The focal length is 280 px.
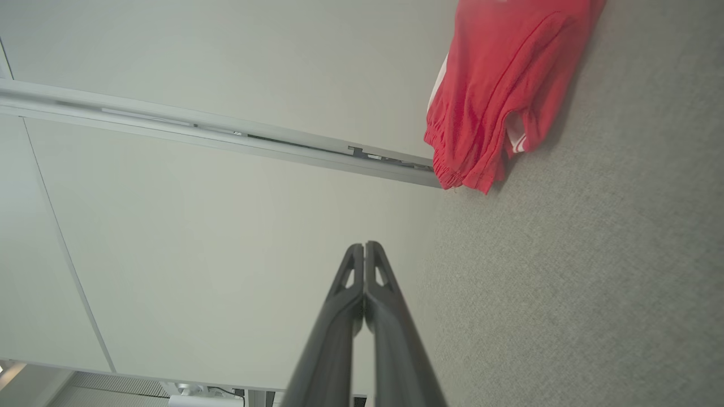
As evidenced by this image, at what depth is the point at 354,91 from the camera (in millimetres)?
588

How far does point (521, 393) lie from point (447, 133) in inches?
8.00

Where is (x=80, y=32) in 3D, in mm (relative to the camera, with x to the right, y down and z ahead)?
(-537, -324, 497)

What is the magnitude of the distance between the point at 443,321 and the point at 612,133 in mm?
245

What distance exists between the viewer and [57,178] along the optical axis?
2.015ft

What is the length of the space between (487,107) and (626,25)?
0.09 meters

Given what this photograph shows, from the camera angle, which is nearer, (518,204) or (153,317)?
(518,204)

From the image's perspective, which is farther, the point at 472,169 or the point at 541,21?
the point at 472,169

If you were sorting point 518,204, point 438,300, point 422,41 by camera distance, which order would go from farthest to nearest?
point 422,41 → point 438,300 → point 518,204

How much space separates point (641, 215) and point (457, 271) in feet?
0.63

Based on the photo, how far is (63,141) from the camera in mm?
578

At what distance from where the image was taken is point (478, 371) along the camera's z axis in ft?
0.76

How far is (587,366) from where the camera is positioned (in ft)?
0.46

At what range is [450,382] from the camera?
0.27m

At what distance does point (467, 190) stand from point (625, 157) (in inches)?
6.87

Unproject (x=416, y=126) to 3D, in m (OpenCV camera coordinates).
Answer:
(0.123, -0.168, 0.624)

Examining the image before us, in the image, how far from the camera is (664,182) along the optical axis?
12.1 centimetres

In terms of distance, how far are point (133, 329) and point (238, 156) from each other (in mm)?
743

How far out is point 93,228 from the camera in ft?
2.25

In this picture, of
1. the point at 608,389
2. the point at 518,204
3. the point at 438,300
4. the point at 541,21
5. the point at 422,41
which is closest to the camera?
the point at 608,389

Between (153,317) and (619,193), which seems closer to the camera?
(619,193)

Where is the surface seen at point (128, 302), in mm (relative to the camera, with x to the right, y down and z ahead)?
(-702, 303, 818)

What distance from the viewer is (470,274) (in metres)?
0.28
